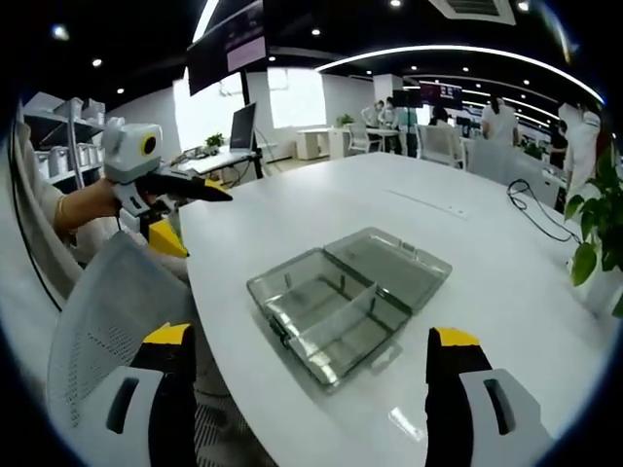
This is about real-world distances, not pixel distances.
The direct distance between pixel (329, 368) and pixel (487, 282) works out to 275 mm.
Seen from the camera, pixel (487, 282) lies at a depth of 235 mm.
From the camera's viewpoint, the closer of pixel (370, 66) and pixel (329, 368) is pixel (329, 368).
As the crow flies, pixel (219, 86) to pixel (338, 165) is 4510 mm.
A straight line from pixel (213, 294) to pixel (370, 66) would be 6227 mm long.
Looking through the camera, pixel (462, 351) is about 61 mm away.
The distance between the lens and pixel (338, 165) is 904 mm.
